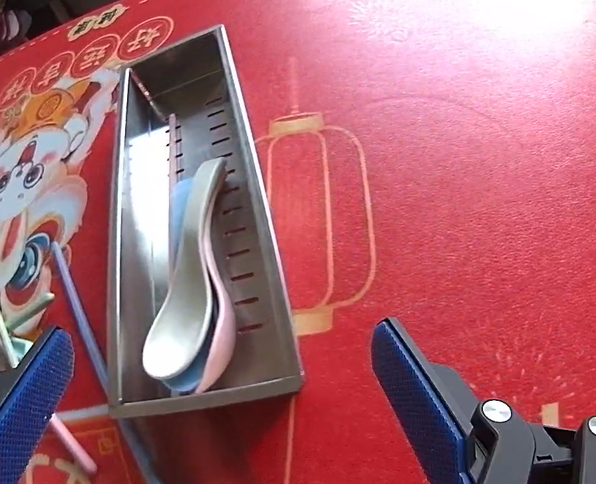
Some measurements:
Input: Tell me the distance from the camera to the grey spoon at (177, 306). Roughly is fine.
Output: 8 inches.
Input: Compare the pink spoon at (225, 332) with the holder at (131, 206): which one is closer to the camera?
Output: The pink spoon.
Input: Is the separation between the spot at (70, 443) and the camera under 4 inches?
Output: No.
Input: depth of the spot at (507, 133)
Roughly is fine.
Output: 10 inches.
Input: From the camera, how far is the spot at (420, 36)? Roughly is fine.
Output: 12 inches.
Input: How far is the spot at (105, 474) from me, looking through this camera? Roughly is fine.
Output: 8 inches.
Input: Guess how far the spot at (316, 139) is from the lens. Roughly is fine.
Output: 11 inches.
